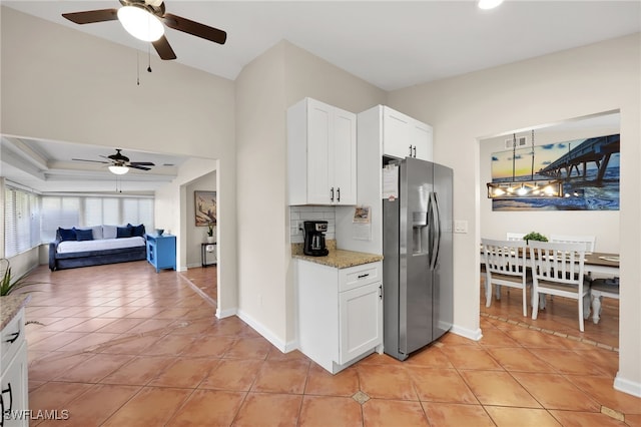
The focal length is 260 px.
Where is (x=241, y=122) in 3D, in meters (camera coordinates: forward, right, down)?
(3.32, -1.00, -1.16)

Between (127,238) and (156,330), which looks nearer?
(156,330)

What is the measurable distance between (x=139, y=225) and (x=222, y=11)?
9185mm

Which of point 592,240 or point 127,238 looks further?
point 127,238

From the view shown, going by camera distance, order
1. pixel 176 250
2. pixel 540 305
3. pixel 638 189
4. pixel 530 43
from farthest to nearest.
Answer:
pixel 176 250, pixel 540 305, pixel 530 43, pixel 638 189

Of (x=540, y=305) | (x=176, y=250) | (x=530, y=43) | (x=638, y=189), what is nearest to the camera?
(x=638, y=189)

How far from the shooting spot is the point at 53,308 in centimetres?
392

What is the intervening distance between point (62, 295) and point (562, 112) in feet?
24.7

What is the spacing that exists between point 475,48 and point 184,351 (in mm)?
4131

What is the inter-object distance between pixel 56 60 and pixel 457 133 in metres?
4.04

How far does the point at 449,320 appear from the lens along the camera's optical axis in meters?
2.93

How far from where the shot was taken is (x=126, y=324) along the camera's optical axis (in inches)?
129

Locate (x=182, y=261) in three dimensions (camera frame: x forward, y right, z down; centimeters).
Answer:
(638, -338, 117)

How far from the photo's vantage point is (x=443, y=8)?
2.06 meters

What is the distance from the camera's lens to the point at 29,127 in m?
2.24

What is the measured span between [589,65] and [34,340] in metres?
6.11

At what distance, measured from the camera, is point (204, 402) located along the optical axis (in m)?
1.90

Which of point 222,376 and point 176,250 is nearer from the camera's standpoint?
point 222,376

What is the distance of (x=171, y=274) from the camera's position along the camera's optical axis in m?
6.12

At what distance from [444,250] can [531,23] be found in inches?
84.0

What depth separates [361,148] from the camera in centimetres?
270

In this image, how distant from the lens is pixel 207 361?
7.97ft

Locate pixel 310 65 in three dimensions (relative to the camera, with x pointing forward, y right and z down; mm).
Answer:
(2756, -101, -1565)
